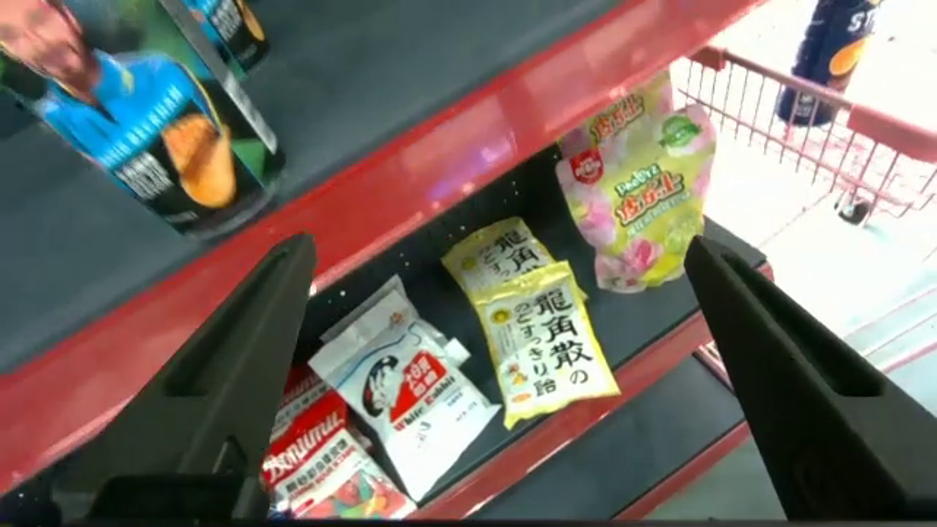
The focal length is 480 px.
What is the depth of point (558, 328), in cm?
57.7
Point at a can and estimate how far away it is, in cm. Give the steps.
Position in the image: (144, 103)
Endpoints: (85, 157), (200, 28)
Span in pixels = sqrt((200 - 85)^2 + (157 - 28)^2) = 173 px
Physical span: about 6.5 cm
Depth = focal length * physical span / span in pixels = 480 * 6.5 / 173 = 18.0 cm
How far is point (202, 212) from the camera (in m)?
0.201
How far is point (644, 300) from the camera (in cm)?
59.8
